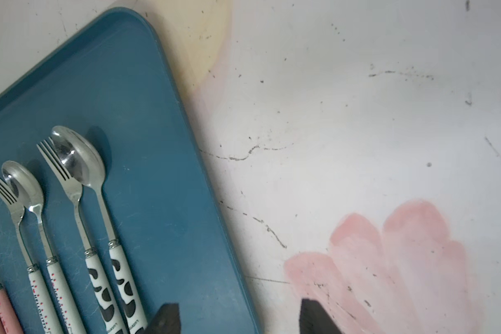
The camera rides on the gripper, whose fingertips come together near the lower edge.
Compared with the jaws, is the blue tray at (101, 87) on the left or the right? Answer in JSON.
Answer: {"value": "left"}
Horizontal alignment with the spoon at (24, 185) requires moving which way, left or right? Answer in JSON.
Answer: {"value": "left"}
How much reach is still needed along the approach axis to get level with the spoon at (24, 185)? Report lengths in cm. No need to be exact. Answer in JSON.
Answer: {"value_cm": 15}
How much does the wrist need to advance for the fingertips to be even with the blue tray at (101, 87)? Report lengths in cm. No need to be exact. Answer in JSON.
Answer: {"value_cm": 16}
